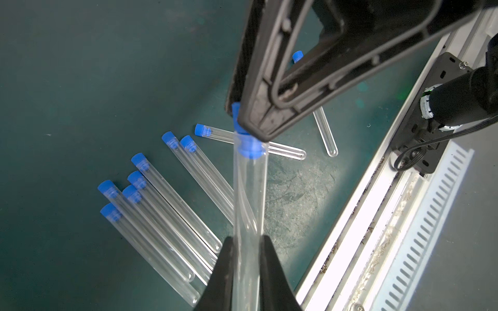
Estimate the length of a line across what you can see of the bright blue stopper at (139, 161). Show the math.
Real size ≈ 2.5 cm
Edge pixels: (135, 155), (147, 170)
Size in pixels = √((147 - 135)² + (170 - 155)²) = 19 px
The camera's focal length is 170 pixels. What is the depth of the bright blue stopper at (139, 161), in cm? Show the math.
Distance = focal length × real size / size in pixels = 170 × 2.5 / 19 = 22.4 cm
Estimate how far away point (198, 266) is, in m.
0.215
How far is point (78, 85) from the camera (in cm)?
23.7
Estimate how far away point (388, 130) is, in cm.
26.9
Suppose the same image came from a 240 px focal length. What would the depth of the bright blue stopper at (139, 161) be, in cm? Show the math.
Distance = focal length × real size / size in pixels = 240 × 2.5 / 19 = 31.6 cm
